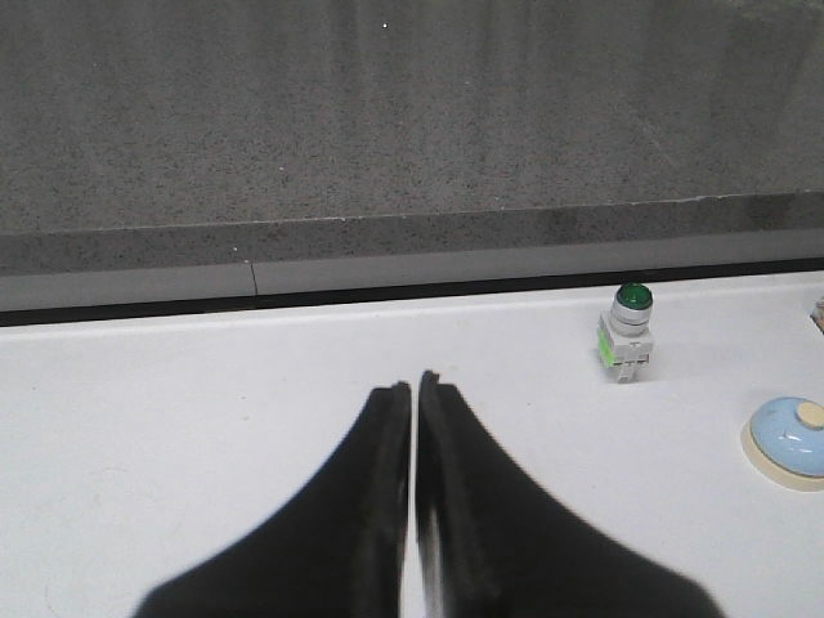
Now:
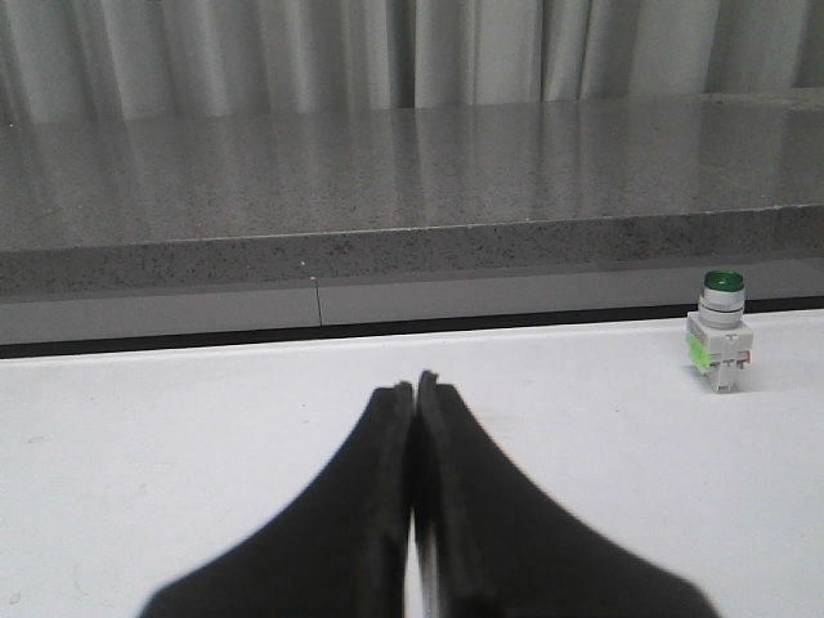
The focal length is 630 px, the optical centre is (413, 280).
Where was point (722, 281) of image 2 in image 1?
[633, 299]
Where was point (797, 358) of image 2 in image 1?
[693, 342]
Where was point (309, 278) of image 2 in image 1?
[242, 261]
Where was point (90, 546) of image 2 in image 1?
[56, 566]
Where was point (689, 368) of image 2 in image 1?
[596, 353]
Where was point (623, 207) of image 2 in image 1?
[554, 192]
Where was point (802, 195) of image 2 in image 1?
[724, 180]
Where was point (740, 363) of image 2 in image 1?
[640, 362]
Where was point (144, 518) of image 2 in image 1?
[102, 534]
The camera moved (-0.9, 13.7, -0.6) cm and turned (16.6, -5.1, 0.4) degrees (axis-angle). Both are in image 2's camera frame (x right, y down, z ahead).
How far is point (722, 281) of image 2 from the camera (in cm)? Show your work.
Match in image 1: (633, 299)
Lens distortion: small
Without the rotation = (633, 299) rotated by (-16.6, 5.1, -0.4) degrees = (713, 491)
Parallax in y = 491 − 281 = 210 px
Pixels from centre = 491 − 280 = 211 px
Depth = (focal length × move down − pixels from centre × move ahead) / parallax = (630 × 13.7 − 211 × (-0.6)) / 210 = (8631 − (-126.6)) / 210 = 8757.6 / 210 = 41.7 cm
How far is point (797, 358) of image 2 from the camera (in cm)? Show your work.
Match in image 1: (693, 342)
Lens distortion: small
Without the rotation = (693, 342) rotated by (-16.6, 5.1, -0.4) degrees = (790, 543)
Parallax in y = 543 − 358 = 185 px
Pixels from centre = 543 − 280 = 263 px
Depth = (focal length × move down − pixels from centre × move ahead) / parallax = (630 × 13.7 − 263 × (-0.6)) / 185 = (8631 − (-157.8)) / 185 = 8788.8 / 185 = 47.5 cm
